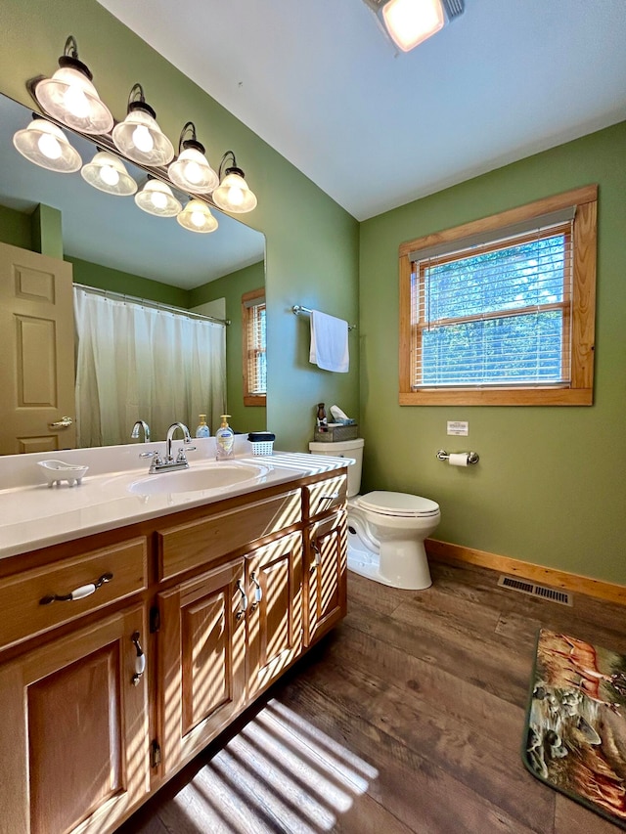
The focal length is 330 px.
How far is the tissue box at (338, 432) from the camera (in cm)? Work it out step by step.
Edge pixels: (314, 433), (358, 431)
Real size ≈ 29.2 cm
Size in pixels = √((358 − 314)² + (433 − 431)²) = 44 px
Depth = focal length × real size / size in pixels = 330 × 29.2 / 44 = 219.0 cm
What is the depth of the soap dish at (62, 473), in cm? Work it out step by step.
Edge pixels: (39, 467), (88, 467)
Real size ≈ 15.1 cm
Size in pixels = 88 − 39 = 49 px
Depth = focal length × real size / size in pixels = 330 × 15.1 / 49 = 101.7 cm
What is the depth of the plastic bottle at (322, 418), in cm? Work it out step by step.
Edge pixels: (322, 402), (323, 431)
Real size ≈ 19.5 cm
Size in pixels = √((323 − 322)² + (431 − 402)²) = 29 px
Depth = focal length × real size / size in pixels = 330 × 19.5 / 29 = 221.9 cm
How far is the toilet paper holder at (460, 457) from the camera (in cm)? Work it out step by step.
Edge pixels: (436, 457), (479, 459)
Real size ≈ 28.1 cm
Size in pixels = √((479 − 436)² + (459 − 457)²) = 43 px
Depth = focal length × real size / size in pixels = 330 × 28.1 / 43 = 215.7 cm
